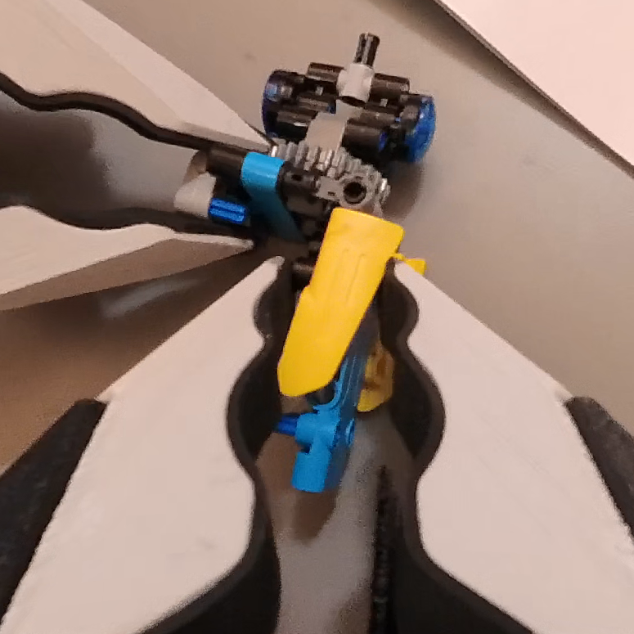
Distance, the surface at <275, 497> to the surface at <221, 351>?
=> 7.6 cm
How far from the camera would you say the surface at <40, 376> is?
=> 18.7 cm
What distance separates the surface at <275, 497> from the camera?
=> 16.9 cm
camera to the surface at <583, 24> longer than camera to the surface at <221, 351>? Answer yes or no.
=> yes
Is the surface at <443, 79> in front of the surface at <142, 123>, as seen from the camera? Answer yes or no.
=> no
Camera-to-surface at <43, 352> range?
=> 18.7 cm
How far off is the surface at <43, 352> from the surface at <583, 24>?
=> 16.5 cm
